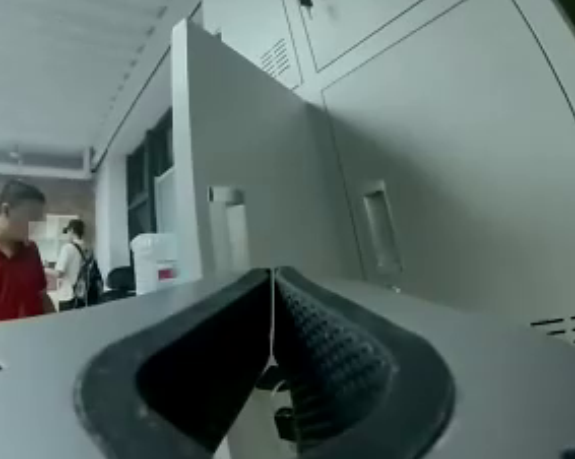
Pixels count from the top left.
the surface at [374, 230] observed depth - 0.37 m.
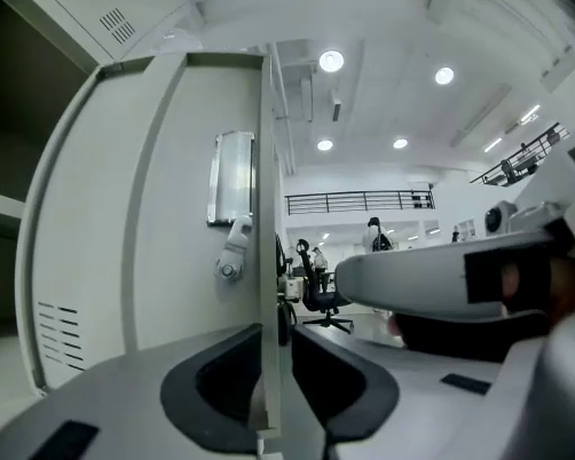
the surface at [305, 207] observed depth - 6.68 m.
